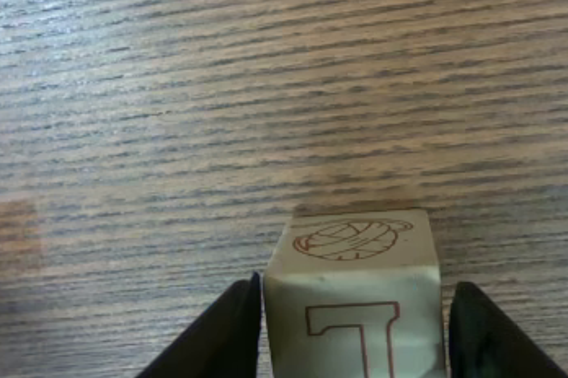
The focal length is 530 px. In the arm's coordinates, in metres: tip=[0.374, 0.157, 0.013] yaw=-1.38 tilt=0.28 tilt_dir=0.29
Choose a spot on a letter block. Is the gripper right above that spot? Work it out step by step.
Letter block: at (351, 284)
Spot straight below the gripper: (354, 306)
Gap right in the image ≈ 0.000 m
Gap up in the image ≈ 0.008 m
Image right, in the arm's axes = (cos(yaw), sin(yaw)) = (cos(-1.38), sin(-1.38)) = (0.190, -0.982)
Image up, in the arm's axes = (-sin(yaw), cos(yaw)) = (0.982, 0.190)
Move = gap right * image right + gap up * image up = 0.000 * (0.190, -0.982) + 0.008 * (0.982, 0.190) = (0.008, 0.002) m
Target = tip + move = (0.374, 0.157) + (0.008, 0.002) = (0.382, 0.159) m
Length of the move = sqrt(0.008^2 + 0.002^2) = 0.008 m
Lined up (within 0.02 m)? 0.008 < 0.02, so yes
